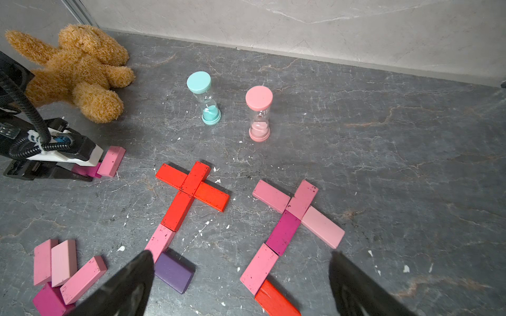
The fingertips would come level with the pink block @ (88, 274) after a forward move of 0.112 m.
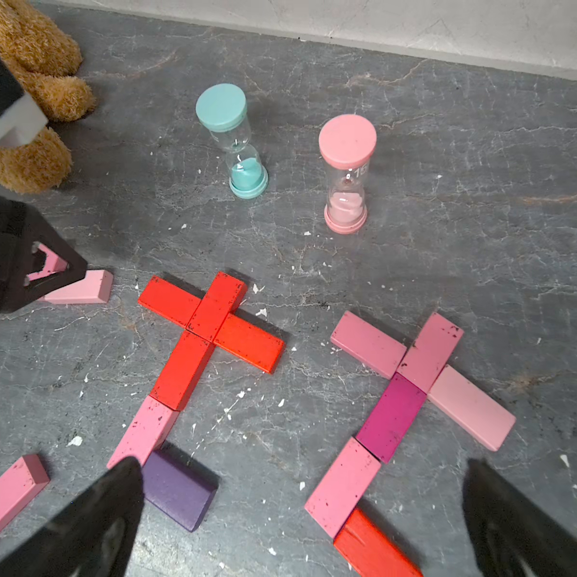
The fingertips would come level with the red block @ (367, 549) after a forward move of 0.066 m.
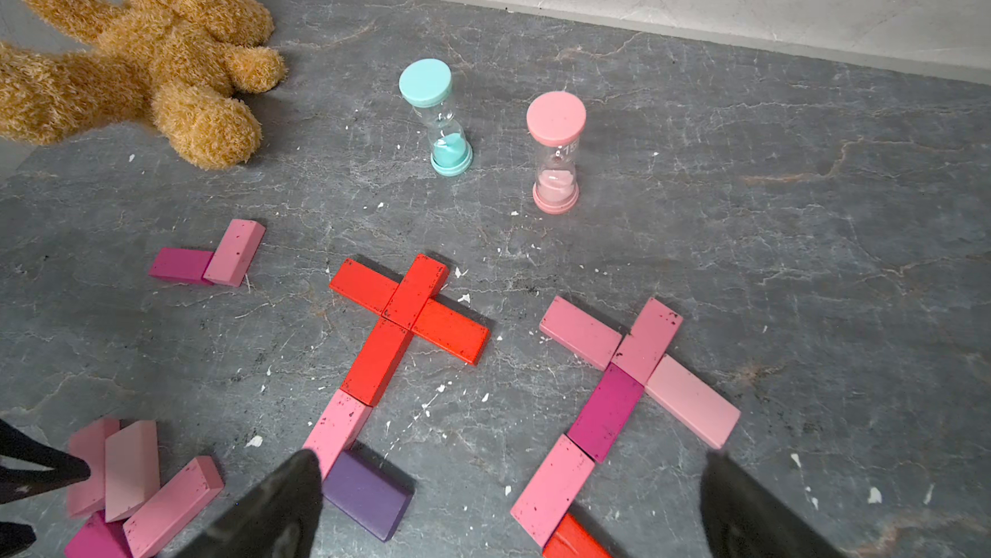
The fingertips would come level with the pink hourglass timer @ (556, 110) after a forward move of 0.236 m.
